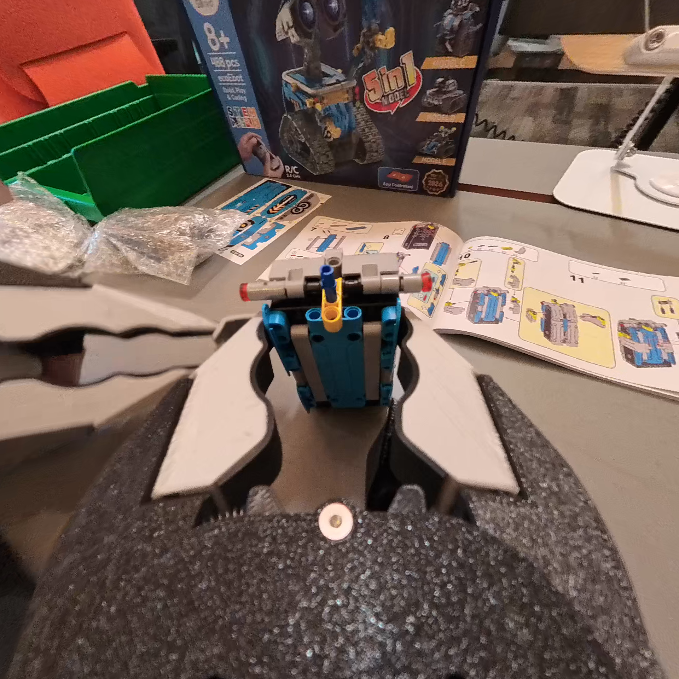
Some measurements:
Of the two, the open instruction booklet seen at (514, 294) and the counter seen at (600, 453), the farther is the open instruction booklet.
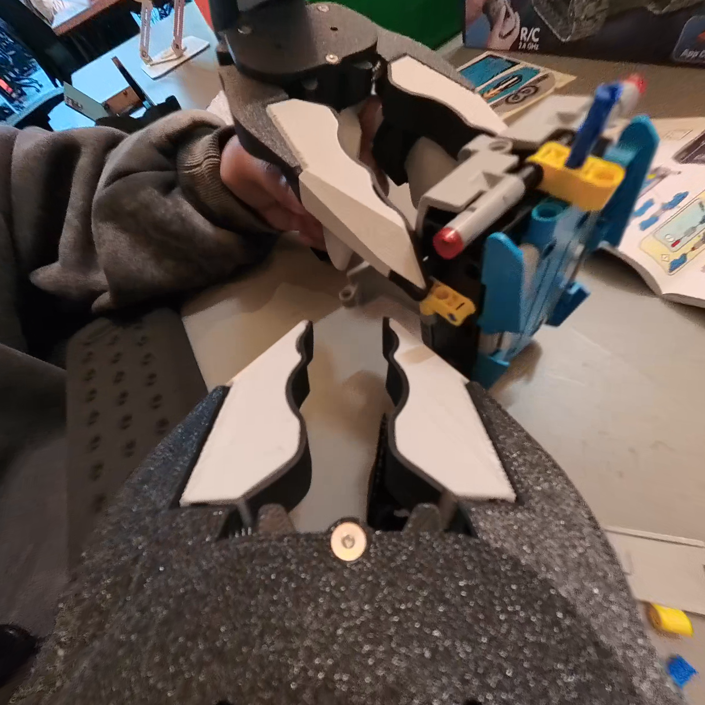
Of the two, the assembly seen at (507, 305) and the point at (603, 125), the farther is the assembly seen at (507, 305).
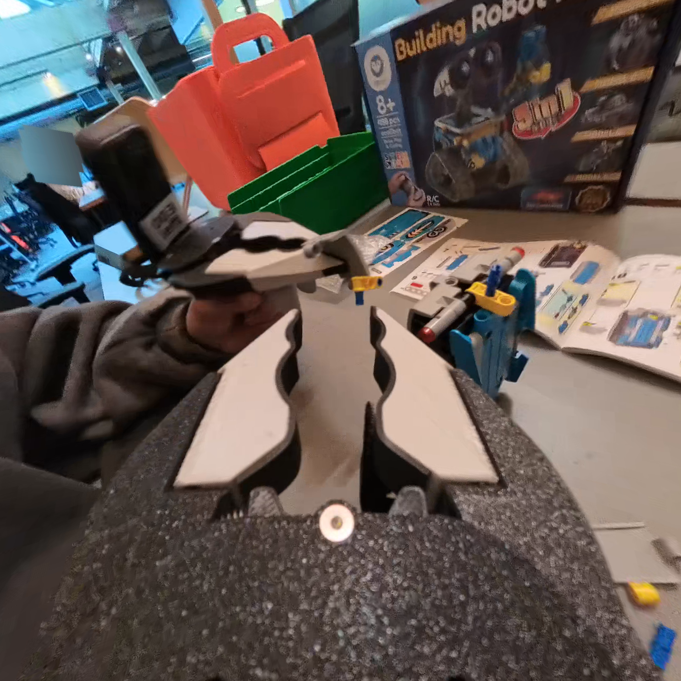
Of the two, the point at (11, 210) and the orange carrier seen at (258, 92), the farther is the point at (11, 210).
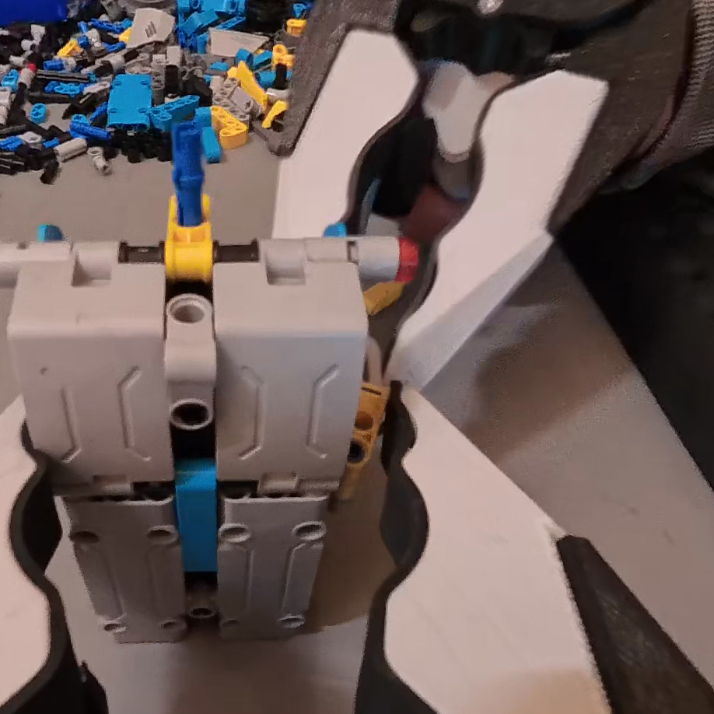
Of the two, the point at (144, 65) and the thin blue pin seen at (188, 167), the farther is the point at (144, 65).
